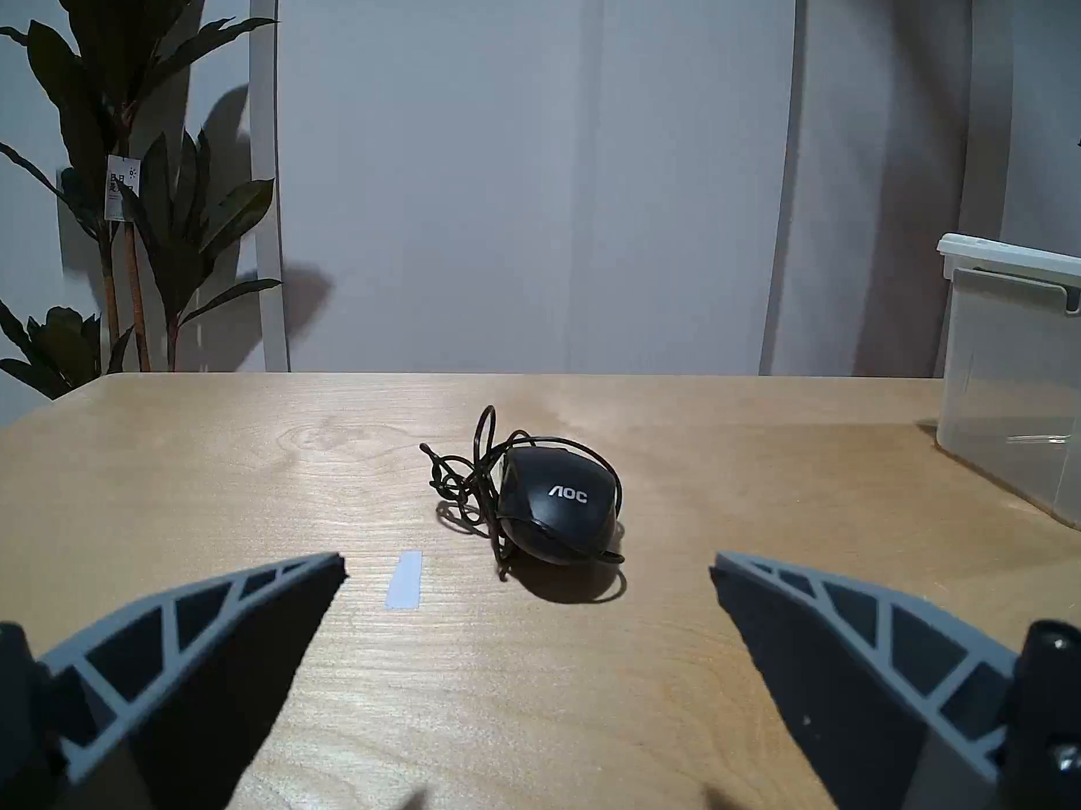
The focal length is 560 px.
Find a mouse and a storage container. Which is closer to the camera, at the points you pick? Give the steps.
Mouse: pixel (558, 499), depth ≈ 24.2 cm
Storage container: pixel (1058, 420), depth ≈ 31.1 cm
Depths: 24.2 < 31.1
Answer: mouse
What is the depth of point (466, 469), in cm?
36.4
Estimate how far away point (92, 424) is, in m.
0.412
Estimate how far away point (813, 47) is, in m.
1.483
